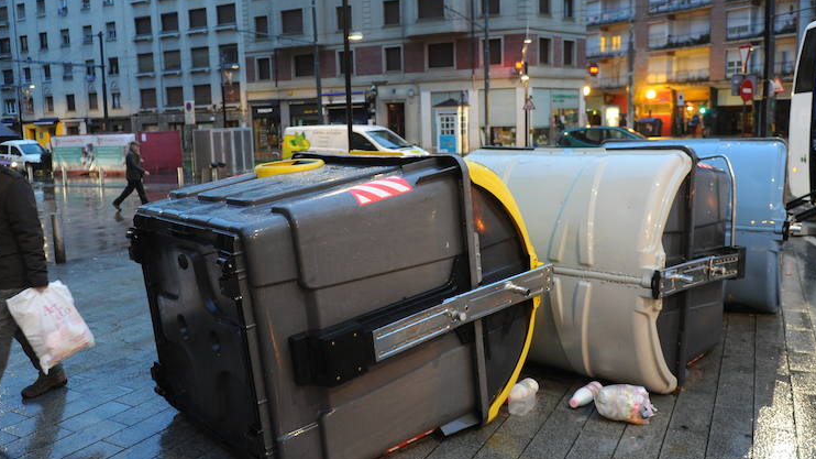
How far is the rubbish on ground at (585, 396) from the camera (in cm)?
404.7
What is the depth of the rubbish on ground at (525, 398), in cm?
400.4
